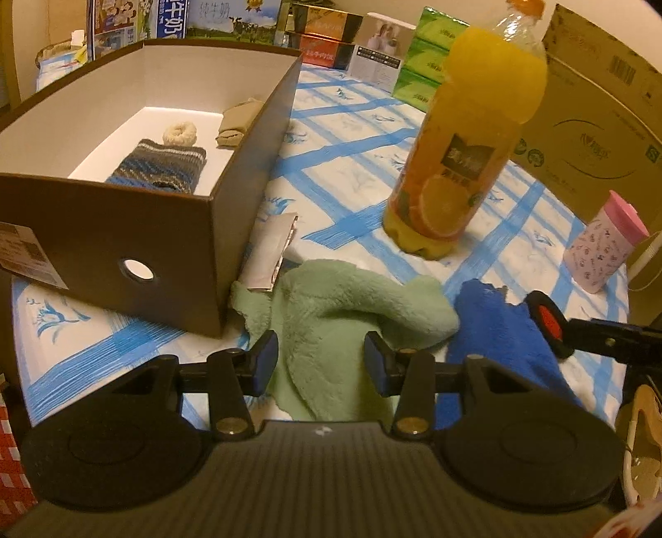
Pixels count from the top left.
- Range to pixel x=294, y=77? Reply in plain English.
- As far as I can tell, pixel x=294, y=77 is 30.7 cm from the camera.
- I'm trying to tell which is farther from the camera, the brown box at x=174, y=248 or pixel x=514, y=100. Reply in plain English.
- Between the brown box at x=174, y=248 and pixel x=514, y=100, the one lying at greater depth is pixel x=514, y=100.
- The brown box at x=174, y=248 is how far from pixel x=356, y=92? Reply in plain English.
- The distance from pixel x=356, y=92 to the brown box at x=174, y=248 is 60.3 cm.
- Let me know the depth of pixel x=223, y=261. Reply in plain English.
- Measured from the camera, pixel x=223, y=261 is 15.9 cm away.
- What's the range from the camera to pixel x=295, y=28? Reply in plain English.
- Seen from the camera, pixel x=295, y=28 lies at a depth of 65.9 cm.
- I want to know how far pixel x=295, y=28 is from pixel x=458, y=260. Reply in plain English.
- Pixel x=295, y=28 and pixel x=458, y=260 are 75.5 cm apart.
